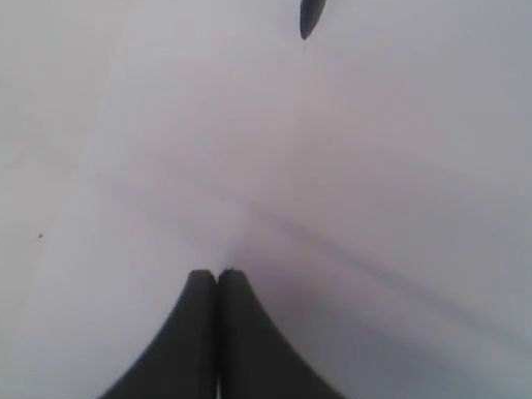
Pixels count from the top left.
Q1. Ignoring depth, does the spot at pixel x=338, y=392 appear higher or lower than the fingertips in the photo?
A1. lower

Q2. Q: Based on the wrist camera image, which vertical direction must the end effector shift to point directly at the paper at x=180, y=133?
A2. up

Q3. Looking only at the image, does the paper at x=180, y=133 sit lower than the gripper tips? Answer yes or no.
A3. no

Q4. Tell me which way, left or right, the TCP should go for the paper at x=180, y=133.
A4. left

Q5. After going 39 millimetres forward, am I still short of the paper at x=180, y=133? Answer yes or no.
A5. yes

